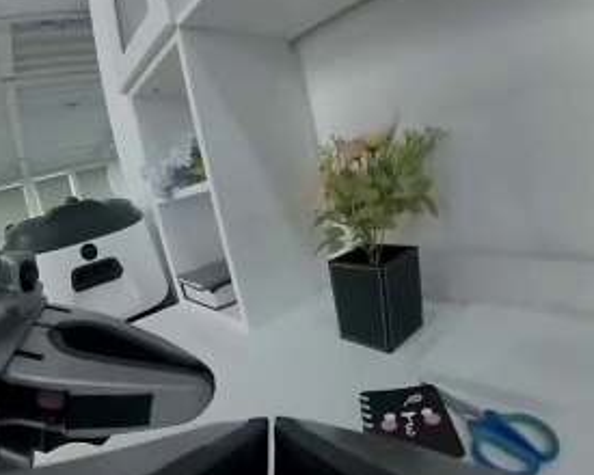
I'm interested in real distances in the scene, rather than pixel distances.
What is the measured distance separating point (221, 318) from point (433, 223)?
413 millimetres

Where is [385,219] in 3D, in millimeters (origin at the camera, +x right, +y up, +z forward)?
(135, 29, 492)

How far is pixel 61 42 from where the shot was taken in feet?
6.692

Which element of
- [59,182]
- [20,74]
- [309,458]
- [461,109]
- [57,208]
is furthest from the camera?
[59,182]

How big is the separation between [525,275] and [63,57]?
11.036ft

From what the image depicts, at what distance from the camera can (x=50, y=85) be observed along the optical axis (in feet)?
8.500

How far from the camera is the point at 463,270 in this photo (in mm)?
479

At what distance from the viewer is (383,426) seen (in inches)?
10.61

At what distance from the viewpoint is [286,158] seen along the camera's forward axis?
0.583 meters

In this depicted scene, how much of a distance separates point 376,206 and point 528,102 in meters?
0.252

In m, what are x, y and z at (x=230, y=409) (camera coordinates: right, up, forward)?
(-0.075, -0.196, 0.338)

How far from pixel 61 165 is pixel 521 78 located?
5.475 metres

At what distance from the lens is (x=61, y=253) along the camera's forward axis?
844mm

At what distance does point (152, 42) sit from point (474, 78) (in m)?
0.493

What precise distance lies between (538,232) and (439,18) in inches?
12.94

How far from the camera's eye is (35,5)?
1338 mm

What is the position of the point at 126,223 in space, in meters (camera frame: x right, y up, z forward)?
(-0.568, 0.053, 1.009)

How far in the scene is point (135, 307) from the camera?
0.990 metres

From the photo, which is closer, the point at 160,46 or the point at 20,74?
the point at 160,46

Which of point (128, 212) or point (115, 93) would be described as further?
point (115, 93)

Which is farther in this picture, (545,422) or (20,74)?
(20,74)

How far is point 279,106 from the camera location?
0.574 metres

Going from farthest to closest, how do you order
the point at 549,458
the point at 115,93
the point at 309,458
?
1. the point at 115,93
2. the point at 549,458
3. the point at 309,458
